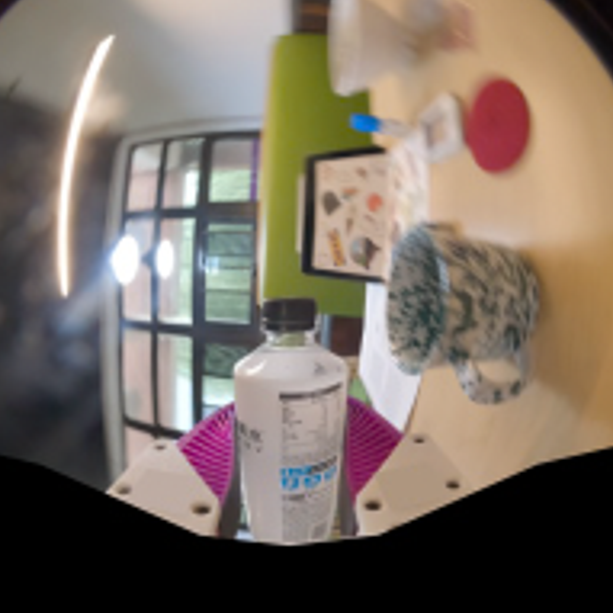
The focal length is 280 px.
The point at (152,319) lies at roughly 2.91 m from the camera.
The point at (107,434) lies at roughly 2.61 m from the camera.
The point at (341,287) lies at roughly 1.12 m from the camera.
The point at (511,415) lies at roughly 0.14 m from the camera.
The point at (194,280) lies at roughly 2.90 m from the camera.
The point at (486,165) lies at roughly 0.17 m from the camera.
